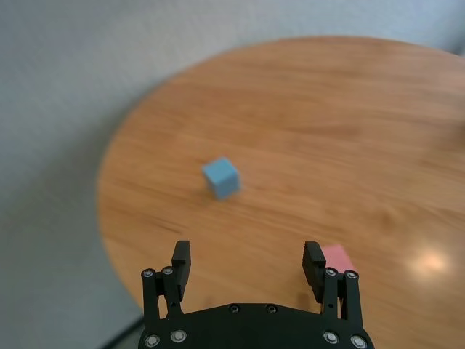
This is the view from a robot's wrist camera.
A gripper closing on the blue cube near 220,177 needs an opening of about 36 mm.
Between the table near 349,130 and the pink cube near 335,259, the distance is 209 mm.
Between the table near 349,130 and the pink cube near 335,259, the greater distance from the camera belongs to the table.
